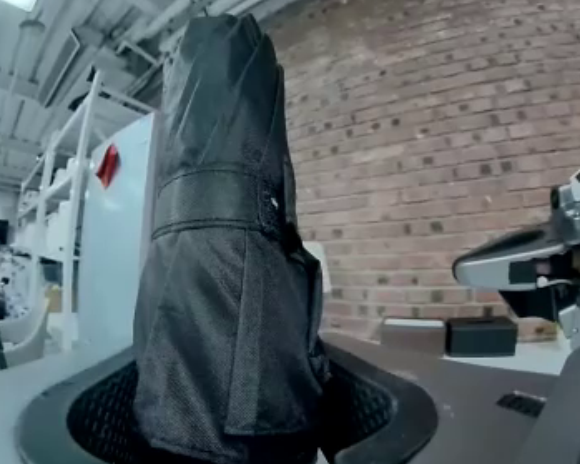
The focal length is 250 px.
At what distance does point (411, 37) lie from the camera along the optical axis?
0.900m

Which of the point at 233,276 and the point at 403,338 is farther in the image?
the point at 403,338

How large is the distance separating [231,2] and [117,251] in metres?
1.459

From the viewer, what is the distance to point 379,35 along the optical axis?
960mm

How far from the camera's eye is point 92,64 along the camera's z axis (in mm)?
1230

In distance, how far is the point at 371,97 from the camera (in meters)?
0.979

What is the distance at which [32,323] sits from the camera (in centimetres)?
76.1

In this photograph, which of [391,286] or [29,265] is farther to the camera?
[29,265]

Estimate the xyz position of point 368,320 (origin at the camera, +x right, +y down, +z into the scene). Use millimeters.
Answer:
(297, 326, 940)

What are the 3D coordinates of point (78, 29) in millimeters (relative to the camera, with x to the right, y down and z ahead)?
(-1449, -1510, 1066)

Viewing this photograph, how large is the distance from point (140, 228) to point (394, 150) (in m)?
0.938

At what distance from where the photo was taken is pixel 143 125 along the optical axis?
0.689 metres

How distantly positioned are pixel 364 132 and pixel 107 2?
6.562ft

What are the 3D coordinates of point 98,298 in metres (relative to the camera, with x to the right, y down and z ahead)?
(-0.675, 0.261, 0.729)

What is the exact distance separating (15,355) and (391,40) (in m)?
1.998

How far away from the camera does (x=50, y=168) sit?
122.6 cm

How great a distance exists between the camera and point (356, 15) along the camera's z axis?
39.64 inches

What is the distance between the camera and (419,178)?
896 mm

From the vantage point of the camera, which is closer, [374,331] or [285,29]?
[374,331]

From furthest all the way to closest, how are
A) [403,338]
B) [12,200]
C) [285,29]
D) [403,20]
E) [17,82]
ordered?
[12,200], [17,82], [285,29], [403,20], [403,338]

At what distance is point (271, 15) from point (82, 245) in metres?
1.646

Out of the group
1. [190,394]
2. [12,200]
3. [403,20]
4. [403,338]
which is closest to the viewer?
[190,394]

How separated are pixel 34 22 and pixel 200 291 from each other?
2088 mm
